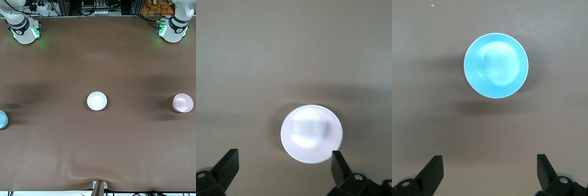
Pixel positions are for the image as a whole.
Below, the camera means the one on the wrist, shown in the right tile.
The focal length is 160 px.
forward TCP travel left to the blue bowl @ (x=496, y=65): 18.1 cm
